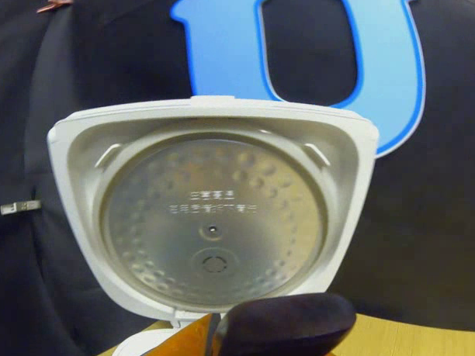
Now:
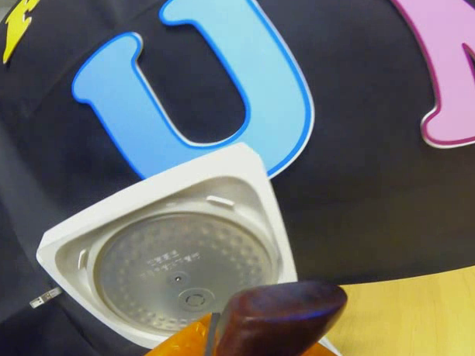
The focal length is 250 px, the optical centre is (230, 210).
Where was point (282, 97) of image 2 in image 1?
[396, 92]
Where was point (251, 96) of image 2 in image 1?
[366, 77]
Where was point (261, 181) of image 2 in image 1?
[368, 154]
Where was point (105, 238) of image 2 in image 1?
[155, 139]
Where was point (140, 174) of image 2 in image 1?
hidden
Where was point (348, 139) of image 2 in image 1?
[433, 160]
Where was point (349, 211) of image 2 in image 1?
[395, 232]
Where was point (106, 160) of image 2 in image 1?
[168, 78]
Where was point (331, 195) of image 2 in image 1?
[388, 208]
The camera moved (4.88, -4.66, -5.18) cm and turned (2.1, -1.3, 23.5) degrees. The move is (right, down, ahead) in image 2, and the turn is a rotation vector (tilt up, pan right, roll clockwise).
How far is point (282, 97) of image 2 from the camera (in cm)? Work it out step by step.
In image 1: (396, 92)
Lens distortion: too large to triangulate
Depth by eye ≈ 24.0 cm
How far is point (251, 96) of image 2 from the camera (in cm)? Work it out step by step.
In image 1: (366, 77)
Lens distortion: too large to triangulate
Depth by eye ≈ 24.9 cm
